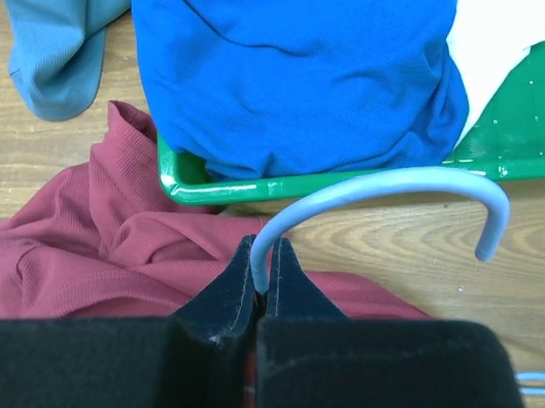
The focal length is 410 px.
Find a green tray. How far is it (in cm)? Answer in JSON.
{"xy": [544, 128], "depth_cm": 27.3}
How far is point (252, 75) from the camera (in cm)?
25.3
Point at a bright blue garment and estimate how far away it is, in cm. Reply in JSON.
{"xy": [295, 59], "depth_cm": 25.6}
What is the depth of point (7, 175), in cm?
30.6
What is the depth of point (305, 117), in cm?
24.1
